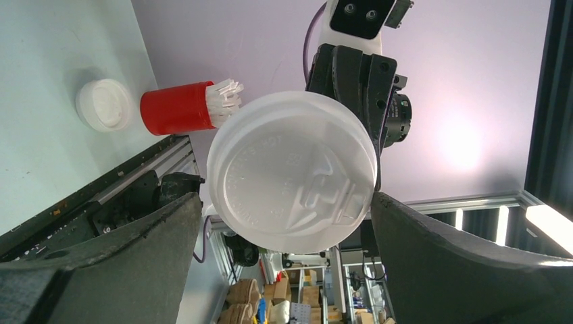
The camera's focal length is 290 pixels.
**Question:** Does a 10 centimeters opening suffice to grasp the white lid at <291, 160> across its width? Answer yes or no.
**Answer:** Yes

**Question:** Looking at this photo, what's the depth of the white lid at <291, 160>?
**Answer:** 13.5 centimeters

